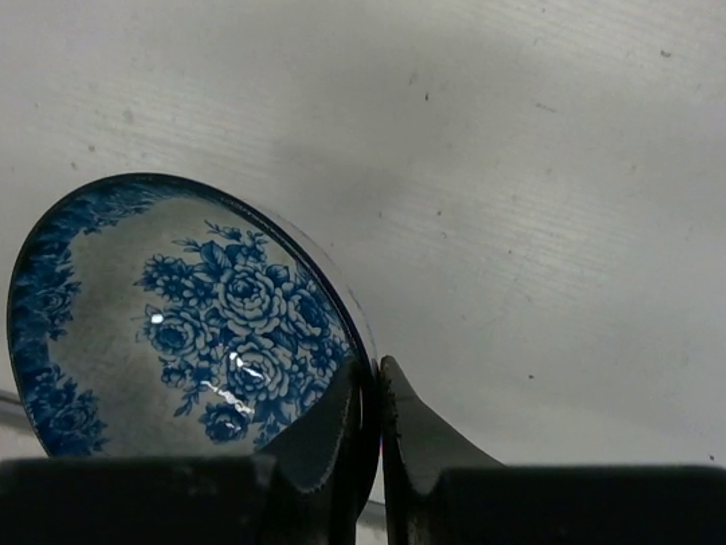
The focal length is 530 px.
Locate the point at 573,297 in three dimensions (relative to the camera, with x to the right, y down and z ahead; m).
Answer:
(0.113, 0.013, 0.279)

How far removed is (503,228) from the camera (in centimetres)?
26.9

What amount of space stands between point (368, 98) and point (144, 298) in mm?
139

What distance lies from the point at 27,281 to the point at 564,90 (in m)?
0.23

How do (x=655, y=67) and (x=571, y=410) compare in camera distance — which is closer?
(x=655, y=67)

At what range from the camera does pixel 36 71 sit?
0.874 ft

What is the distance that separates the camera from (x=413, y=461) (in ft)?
0.25

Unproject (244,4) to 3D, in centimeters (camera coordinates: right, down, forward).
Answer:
(-5.3, -12.0, 24.2)

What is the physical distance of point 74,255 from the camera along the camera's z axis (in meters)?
0.16

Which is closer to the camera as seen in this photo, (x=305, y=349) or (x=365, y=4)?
(x=305, y=349)

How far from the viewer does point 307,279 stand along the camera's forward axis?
16.5cm

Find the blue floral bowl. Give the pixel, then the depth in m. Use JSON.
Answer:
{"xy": [192, 318], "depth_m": 0.183}

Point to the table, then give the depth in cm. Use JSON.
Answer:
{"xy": [581, 164], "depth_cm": 25.1}

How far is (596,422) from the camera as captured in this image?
0.31 metres

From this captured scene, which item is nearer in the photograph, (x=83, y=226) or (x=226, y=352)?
(x=83, y=226)

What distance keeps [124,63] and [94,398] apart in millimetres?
167

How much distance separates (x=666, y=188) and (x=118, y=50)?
0.889ft

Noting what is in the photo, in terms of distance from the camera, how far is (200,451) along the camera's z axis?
18.4 centimetres

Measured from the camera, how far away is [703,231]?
0.26 metres
